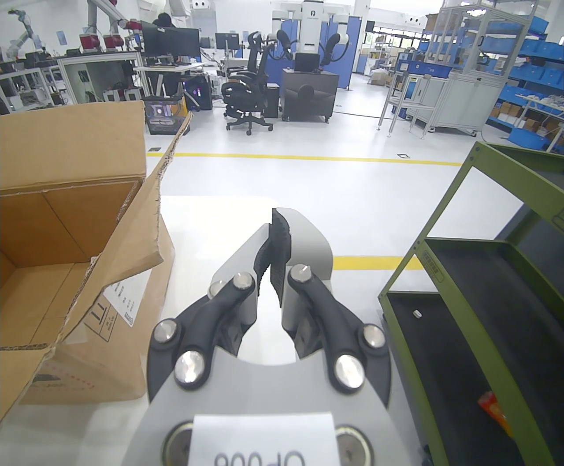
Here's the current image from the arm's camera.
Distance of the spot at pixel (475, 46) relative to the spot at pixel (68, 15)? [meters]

6.44 meters

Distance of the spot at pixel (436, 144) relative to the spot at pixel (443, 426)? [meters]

3.37 meters

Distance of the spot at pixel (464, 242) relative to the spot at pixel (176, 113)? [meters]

3.12 meters

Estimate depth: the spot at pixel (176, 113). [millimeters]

2662 millimeters

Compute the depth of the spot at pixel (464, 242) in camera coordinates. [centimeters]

67 centimeters

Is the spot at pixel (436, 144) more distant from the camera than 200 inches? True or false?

false

